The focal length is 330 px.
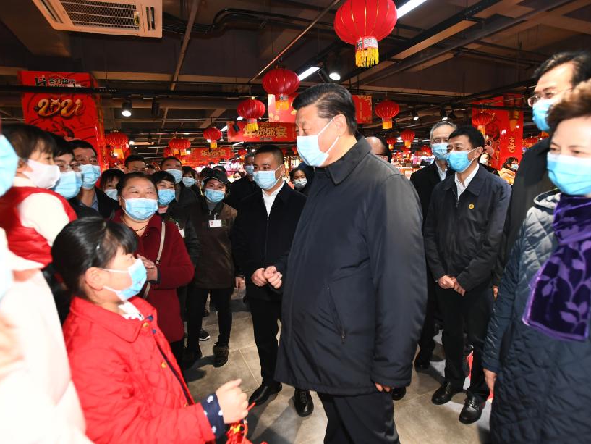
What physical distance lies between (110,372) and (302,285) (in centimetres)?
82

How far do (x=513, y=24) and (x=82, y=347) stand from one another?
25.4 ft

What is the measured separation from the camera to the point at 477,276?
2.39 m

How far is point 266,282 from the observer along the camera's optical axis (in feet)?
7.72

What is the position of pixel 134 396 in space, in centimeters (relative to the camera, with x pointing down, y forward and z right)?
(57, 109, -53)

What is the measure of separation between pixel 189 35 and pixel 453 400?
23.0ft

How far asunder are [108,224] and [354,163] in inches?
41.7

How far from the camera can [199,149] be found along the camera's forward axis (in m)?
24.7

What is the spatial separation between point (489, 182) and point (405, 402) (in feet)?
6.01

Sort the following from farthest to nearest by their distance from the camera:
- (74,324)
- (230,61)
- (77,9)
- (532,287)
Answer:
(230,61), (77,9), (532,287), (74,324)

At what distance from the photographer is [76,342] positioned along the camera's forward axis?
1043mm

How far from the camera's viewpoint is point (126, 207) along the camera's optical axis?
92.2 inches

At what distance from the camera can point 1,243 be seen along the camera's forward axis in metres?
0.56

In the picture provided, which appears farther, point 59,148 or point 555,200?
point 59,148

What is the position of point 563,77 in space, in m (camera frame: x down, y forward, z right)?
(-0.72, 1.66, 1.34)

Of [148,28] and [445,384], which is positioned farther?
[148,28]

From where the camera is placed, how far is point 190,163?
26.0 metres

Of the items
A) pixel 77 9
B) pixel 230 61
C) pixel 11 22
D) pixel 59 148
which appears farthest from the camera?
pixel 230 61

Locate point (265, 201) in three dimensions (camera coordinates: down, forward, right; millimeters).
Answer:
(-167, 2758, -245)

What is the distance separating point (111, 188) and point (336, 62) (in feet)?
21.2

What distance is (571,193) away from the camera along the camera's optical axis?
120 cm

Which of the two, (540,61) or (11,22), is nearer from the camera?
(11,22)

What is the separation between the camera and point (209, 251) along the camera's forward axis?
3.32 meters
